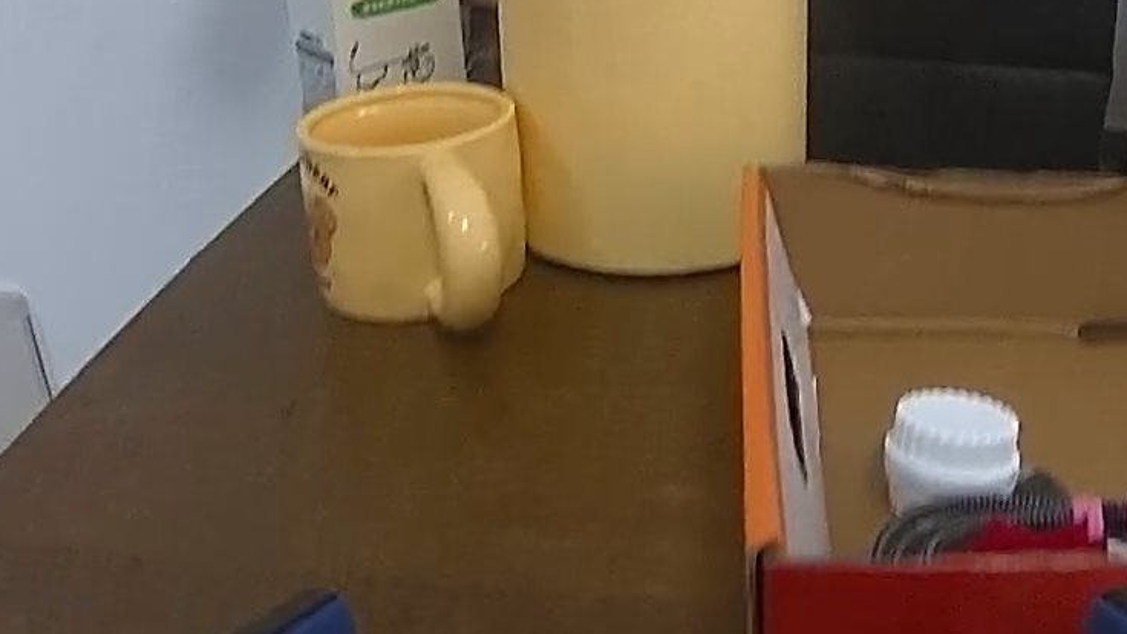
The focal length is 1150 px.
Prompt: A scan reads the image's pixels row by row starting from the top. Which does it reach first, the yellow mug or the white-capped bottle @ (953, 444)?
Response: the yellow mug

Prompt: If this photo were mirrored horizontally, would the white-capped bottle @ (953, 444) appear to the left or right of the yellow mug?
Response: left

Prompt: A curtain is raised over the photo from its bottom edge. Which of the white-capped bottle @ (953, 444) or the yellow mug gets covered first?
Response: the white-capped bottle

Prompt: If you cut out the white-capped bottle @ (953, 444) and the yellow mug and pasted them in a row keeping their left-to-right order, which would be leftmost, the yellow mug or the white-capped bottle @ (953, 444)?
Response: the yellow mug

